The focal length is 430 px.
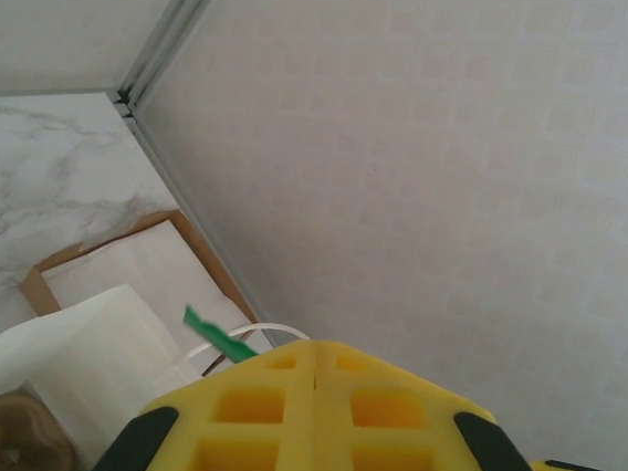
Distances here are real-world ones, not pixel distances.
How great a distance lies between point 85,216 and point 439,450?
607mm

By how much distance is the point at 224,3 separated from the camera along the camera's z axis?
626mm

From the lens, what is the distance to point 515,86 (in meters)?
0.470

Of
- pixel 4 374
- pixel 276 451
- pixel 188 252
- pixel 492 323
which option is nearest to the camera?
pixel 276 451

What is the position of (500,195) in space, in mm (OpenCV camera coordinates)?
(221, -48, 512)

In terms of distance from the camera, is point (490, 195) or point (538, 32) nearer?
point (538, 32)

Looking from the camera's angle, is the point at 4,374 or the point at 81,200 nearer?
the point at 4,374

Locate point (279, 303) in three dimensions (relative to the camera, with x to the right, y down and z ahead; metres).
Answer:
(-0.060, 0.116, 0.747)

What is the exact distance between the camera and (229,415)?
0.074 metres

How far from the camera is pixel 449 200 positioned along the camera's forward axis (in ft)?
1.790

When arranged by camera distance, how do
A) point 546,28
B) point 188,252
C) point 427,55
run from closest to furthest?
point 546,28
point 427,55
point 188,252

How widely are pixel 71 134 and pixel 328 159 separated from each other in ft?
1.223

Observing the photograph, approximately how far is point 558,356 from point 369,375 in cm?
55.8

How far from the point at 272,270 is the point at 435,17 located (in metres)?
0.445

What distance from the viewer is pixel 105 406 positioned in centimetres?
34.8

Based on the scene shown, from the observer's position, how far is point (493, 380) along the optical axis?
0.587 metres

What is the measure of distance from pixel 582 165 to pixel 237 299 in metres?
0.456

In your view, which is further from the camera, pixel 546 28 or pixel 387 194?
pixel 387 194

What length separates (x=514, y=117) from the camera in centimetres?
47.9

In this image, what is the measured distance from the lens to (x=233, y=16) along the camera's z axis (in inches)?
24.61

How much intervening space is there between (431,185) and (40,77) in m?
0.571

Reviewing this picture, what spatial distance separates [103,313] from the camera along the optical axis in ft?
0.946

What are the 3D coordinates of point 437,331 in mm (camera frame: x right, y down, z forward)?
(173, 134, 609)
